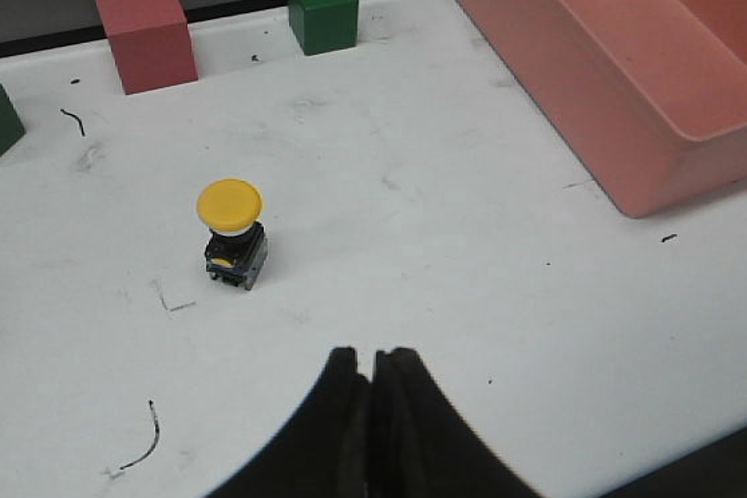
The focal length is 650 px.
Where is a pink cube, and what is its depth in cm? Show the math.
Pixel: (146, 31)
Edge pixels: (109, 41), (186, 24)
Size in the image = √((186 - 109)² + (41 - 24)²) = 79 px
Real size ≈ 5.7 cm
Distance from the camera = focal length × real size / size in the image = 650 × 5.7 / 79 = 46.9 cm
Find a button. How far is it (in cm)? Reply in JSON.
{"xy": [234, 236], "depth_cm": 40.3}
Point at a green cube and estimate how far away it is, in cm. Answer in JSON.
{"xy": [323, 7], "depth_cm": 54.3}
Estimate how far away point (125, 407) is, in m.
0.396
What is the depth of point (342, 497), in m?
0.072
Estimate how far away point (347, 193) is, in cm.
50.1
